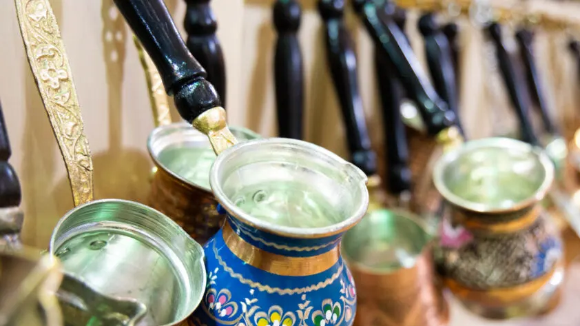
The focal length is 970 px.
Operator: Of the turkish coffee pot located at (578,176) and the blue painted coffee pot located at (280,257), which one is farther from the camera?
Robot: The turkish coffee pot.
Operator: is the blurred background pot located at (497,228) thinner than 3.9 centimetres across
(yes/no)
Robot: No.
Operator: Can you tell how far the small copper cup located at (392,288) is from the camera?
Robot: 55.1 centimetres.
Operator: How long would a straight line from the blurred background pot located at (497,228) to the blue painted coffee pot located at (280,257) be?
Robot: 19.5 centimetres.
